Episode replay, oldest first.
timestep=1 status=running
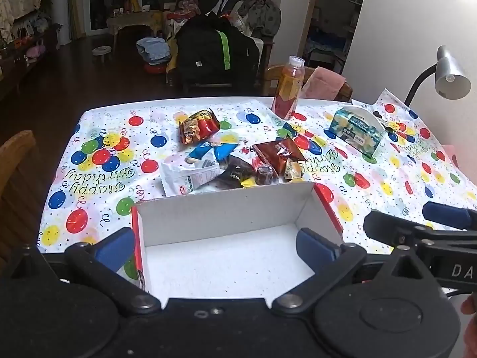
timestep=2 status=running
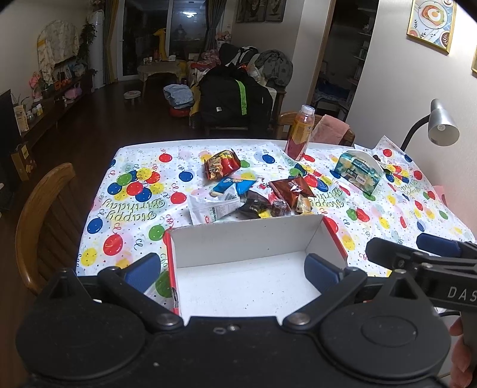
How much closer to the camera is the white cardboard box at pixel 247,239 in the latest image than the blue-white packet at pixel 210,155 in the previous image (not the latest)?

0.116 m

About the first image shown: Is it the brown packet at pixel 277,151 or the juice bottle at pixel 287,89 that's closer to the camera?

the brown packet

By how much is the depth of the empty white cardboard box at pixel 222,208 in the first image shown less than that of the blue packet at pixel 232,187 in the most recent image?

0.148 m

